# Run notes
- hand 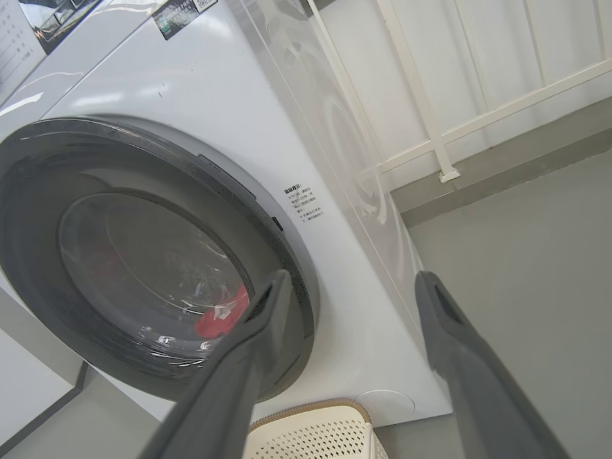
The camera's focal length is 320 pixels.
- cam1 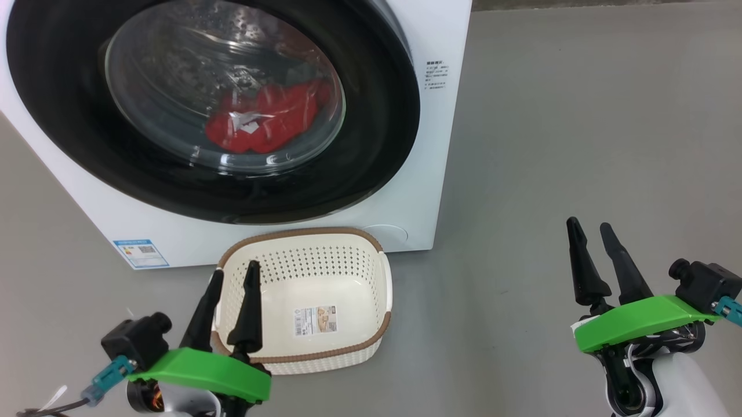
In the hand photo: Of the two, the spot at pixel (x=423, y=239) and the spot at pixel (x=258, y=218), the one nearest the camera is the spot at pixel (x=258, y=218).
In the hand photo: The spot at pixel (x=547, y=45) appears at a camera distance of 34.8 inches.
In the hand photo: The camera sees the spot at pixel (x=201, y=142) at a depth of 14.0 inches.
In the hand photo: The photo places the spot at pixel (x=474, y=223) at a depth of 35.0 inches.
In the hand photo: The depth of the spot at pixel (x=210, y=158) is 13.3 inches.
